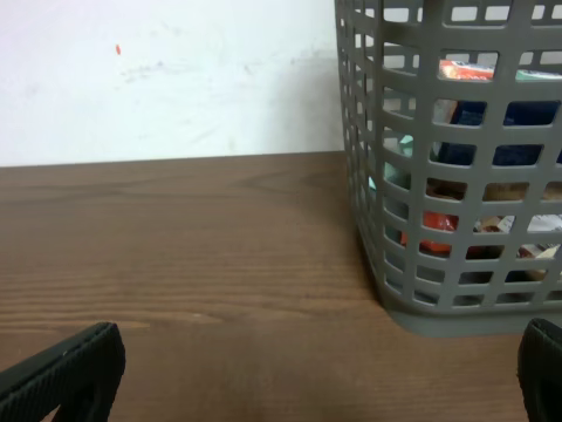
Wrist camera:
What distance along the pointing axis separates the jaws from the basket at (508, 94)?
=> Still 11.0 cm.
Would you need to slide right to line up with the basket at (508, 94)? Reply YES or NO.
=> YES
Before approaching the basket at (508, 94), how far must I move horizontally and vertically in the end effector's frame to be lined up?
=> You'd move 9.6 cm right and 4.4 cm up.
